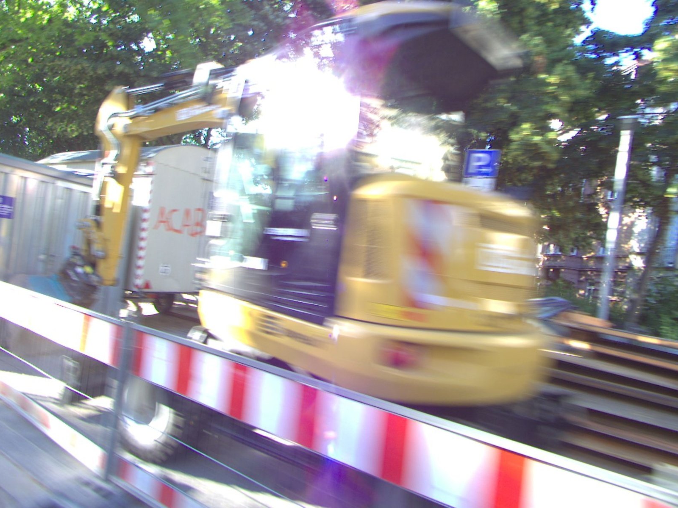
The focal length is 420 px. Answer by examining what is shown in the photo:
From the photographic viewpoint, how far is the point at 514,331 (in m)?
2.28

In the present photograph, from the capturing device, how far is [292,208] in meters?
2.40

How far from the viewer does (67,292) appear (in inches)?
188

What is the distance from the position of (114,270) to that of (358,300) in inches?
150

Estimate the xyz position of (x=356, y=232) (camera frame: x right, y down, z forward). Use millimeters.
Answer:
(84, -100, 2050)

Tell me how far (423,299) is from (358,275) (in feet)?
1.15

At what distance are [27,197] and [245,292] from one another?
407 centimetres

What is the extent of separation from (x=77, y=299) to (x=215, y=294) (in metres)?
2.78

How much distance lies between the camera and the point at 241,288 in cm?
263

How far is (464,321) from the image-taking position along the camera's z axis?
6.84ft

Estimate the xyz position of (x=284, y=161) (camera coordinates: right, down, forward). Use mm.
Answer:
(-301, -491, 2301)

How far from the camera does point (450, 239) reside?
2.03 m

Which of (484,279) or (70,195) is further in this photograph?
(70,195)

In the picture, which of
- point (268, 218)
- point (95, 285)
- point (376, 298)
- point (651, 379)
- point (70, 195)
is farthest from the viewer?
point (70, 195)

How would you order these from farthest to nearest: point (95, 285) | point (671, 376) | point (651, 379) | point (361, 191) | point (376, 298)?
point (95, 285)
point (671, 376)
point (651, 379)
point (361, 191)
point (376, 298)

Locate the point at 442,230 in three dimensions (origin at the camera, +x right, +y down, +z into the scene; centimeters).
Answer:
(49, -11, 199)

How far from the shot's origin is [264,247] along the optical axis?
8.23 ft

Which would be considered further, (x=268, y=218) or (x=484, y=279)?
(x=268, y=218)

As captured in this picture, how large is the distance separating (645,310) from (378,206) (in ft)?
40.4

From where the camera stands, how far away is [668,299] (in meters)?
10.7

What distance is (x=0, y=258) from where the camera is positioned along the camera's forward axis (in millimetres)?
4730

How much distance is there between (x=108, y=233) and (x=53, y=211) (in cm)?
115

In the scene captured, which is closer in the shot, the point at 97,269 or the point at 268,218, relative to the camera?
the point at 268,218
